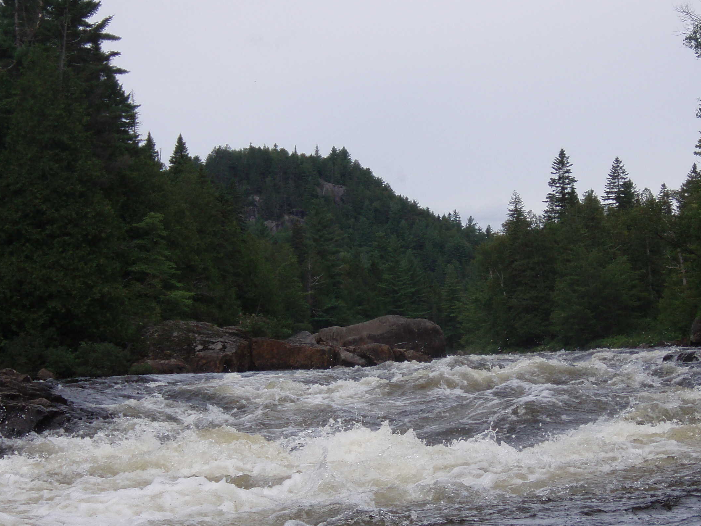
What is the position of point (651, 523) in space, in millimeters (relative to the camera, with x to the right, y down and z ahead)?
(2268, 1963, 5677)

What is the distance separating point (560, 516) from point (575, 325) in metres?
48.8

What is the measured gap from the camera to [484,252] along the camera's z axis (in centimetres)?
6535

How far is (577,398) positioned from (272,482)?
751 centimetres

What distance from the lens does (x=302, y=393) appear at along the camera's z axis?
17.3 m

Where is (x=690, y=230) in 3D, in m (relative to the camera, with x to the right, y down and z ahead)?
(16.43, -1.56, 37.17)

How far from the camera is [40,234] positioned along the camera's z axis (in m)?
27.2

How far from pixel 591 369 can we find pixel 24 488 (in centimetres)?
1403

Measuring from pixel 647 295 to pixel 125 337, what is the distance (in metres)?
40.9

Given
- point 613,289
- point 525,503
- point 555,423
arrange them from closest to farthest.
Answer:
1. point 525,503
2. point 555,423
3. point 613,289

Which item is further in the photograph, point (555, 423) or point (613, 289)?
point (613, 289)

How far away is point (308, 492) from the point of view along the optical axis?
7.75 m

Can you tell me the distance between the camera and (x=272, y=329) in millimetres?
52100

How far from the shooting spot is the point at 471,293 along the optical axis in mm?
72533

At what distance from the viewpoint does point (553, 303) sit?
58847mm

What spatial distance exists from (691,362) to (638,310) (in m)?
39.6

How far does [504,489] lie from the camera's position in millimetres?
7618

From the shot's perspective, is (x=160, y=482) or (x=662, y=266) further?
(x=662, y=266)

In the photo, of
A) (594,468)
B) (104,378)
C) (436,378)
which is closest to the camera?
(594,468)

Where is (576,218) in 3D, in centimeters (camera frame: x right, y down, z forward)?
(2077, -406, 7081)

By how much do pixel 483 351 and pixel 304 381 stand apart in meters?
47.0

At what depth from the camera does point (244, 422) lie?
13748 mm

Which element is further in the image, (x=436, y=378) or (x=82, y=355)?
(x=82, y=355)
